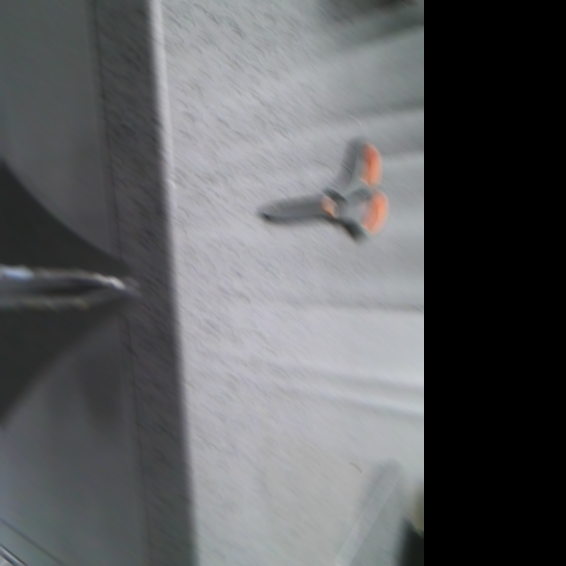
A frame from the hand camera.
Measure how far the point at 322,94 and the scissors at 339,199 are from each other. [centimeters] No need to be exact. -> Best guess: 8cm.
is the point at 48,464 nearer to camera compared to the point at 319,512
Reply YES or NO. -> YES
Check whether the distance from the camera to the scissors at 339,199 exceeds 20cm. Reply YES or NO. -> YES
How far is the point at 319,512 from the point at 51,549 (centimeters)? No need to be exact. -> Estimated: 20cm.
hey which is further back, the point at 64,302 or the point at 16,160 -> The point at 16,160 is further.
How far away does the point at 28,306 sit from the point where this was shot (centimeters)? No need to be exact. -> Approximately 7cm.
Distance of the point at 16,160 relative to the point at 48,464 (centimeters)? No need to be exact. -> Close to 19cm.
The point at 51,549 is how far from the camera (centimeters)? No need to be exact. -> It's roughly 30cm from the lens.
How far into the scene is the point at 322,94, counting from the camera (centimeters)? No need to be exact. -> Close to 31cm.
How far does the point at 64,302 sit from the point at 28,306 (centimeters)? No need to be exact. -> That's roughly 1cm.
